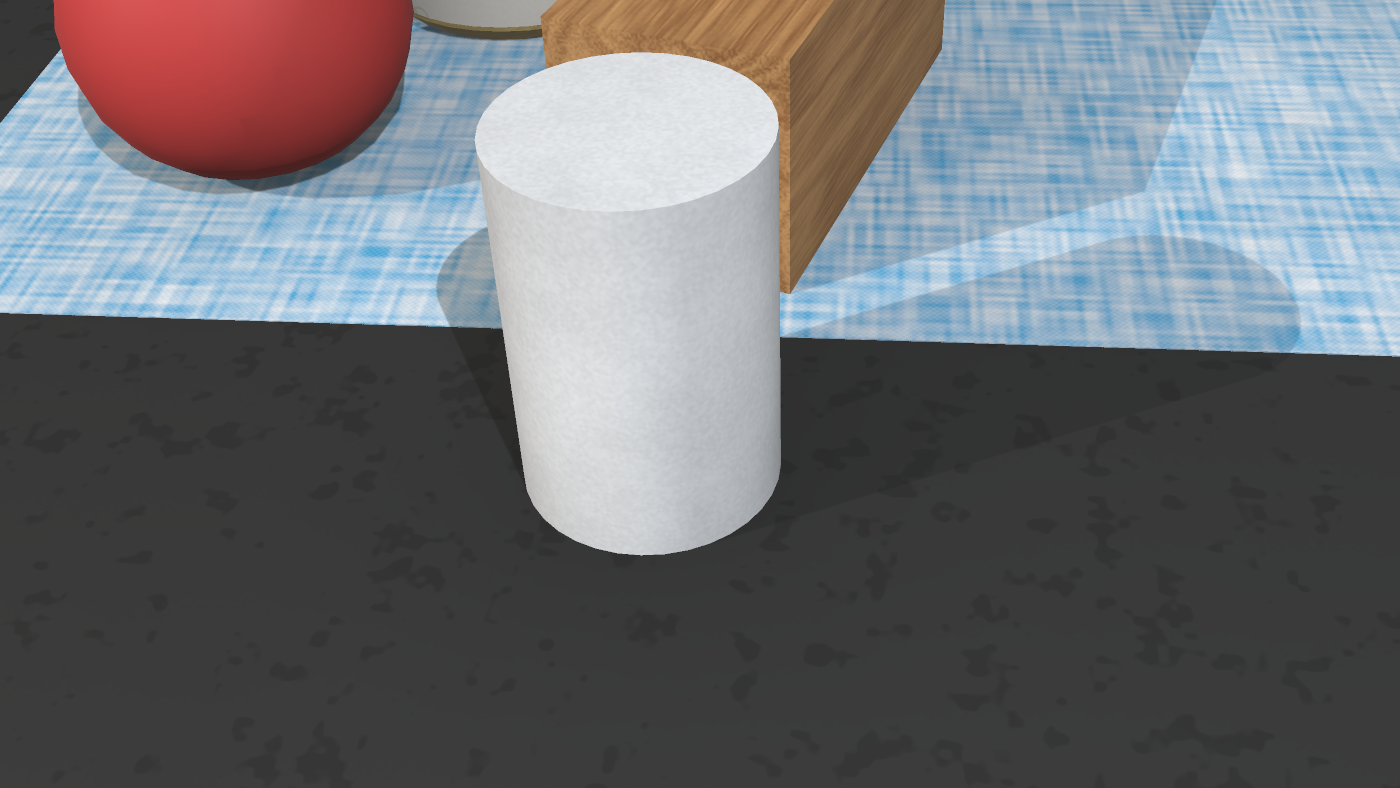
Operator: Estimate how far from the lens pixel (27, 738) is. In cm, please.
Robot: about 21 cm
Operator: Which one is more in the foreground, pixel (666, 41) or the cylinder at (639, 294)?
Robot: the cylinder at (639, 294)
Operator: What's the distance to pixel (896, 47) from the camera position? In cm, please.
Robot: about 30 cm
Operator: Need to know if pixel (683, 46) is further from the camera than pixel (478, 231). True or false?
Robot: false
Operator: Depth to pixel (805, 616), please. In cm, please.
Robot: about 22 cm
Operator: What's the 3D distance the cylinder at (639, 294) to pixel (683, 46)? In cm, please.
Robot: about 7 cm
